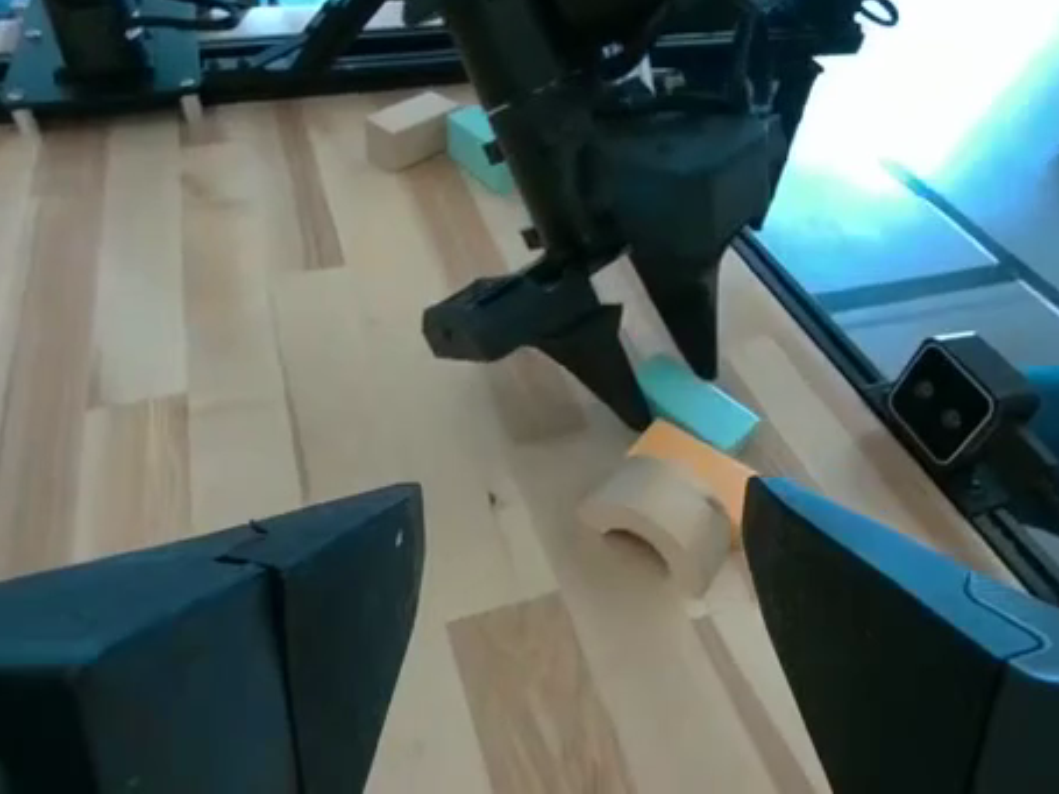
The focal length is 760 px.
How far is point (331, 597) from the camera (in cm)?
7.2
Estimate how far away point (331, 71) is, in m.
0.57
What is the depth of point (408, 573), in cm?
9.7
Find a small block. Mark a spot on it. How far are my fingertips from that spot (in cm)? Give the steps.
Where the fingertips would meet: at (585, 514), depth ≈ 11.0 cm
Small block: at (468, 129), depth ≈ 49.6 cm
Ahead = object depth - fingertip depth = 49.6 - 11.0 = 38.6 cm
Right of the fingertips ≈ -4.0 cm
Down from the fingertips ≈ -18.6 cm
Distance = √(ahead² + right² + down²) = √(38.6² + (-4.0)² + (-18.6)²) = 43.0 cm
